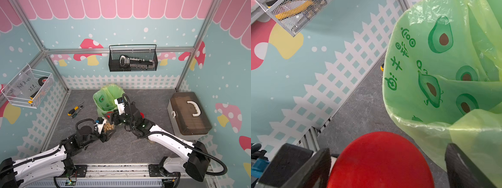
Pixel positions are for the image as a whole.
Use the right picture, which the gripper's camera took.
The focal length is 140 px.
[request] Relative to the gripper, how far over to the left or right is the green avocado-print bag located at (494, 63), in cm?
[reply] Right by 20.9 cm
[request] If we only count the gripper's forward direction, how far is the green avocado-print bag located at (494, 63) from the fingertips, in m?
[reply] Around 0.197 m
